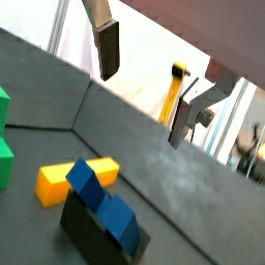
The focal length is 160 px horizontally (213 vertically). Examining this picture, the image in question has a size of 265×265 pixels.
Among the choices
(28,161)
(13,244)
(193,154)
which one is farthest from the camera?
(193,154)

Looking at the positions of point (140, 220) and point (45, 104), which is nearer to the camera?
point (140, 220)

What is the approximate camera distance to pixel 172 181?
0.448m

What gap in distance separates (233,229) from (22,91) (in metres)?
0.604

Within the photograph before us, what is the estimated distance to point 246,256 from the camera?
0.349 metres

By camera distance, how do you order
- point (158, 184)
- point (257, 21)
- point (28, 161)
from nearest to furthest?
point (257, 21), point (28, 161), point (158, 184)

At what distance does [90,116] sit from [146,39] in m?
0.339

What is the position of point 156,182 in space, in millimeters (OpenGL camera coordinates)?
(76, -102, -451)

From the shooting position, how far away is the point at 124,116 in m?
0.581

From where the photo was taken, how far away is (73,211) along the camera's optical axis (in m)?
0.238

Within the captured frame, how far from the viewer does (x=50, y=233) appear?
23.3 centimetres

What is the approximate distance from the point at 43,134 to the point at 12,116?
0.082 meters

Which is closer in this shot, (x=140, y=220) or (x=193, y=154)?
(x=140, y=220)

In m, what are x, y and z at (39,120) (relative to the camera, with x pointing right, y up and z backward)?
(-0.264, 0.029, -0.476)

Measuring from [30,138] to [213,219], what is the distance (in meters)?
0.486

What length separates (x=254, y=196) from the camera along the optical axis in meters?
0.410

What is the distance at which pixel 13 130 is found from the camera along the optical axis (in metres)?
0.407

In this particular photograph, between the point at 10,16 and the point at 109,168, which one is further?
the point at 10,16

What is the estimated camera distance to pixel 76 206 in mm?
236

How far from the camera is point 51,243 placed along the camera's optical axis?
0.223 m

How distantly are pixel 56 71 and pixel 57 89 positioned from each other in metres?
0.052

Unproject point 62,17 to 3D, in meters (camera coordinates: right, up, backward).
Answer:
(-0.385, 0.505, -0.927)
